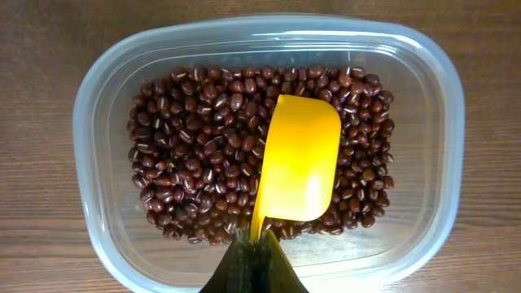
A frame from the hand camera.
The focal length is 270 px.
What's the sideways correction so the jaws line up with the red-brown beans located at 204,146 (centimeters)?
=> 2.5 centimeters to the left
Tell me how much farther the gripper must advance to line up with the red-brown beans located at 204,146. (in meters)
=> 0.041 meters
